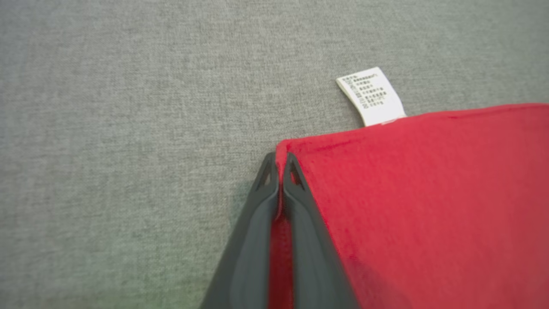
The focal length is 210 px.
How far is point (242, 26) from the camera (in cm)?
11.4
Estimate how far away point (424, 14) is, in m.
0.14
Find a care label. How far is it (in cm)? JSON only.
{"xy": [366, 87], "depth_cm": 10.7}
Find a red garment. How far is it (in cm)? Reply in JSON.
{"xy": [427, 183], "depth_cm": 9.6}
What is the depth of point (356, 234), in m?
0.09
